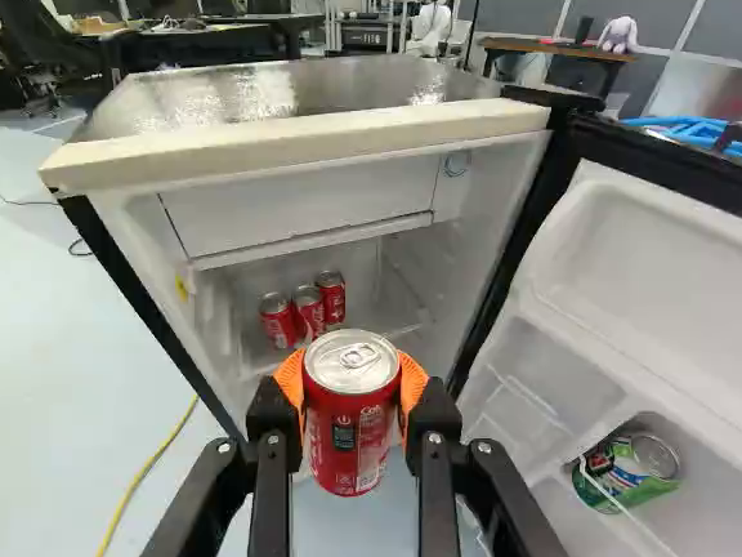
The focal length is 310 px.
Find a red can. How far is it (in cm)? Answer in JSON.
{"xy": [276, 307], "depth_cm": 53.0}
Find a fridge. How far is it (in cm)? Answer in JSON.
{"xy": [553, 253], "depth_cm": 31.1}
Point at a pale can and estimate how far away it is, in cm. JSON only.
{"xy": [330, 281], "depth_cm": 57.6}
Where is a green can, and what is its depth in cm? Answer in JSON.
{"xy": [637, 466], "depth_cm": 31.9}
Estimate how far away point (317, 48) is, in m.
4.74
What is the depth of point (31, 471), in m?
0.79
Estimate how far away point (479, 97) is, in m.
0.33
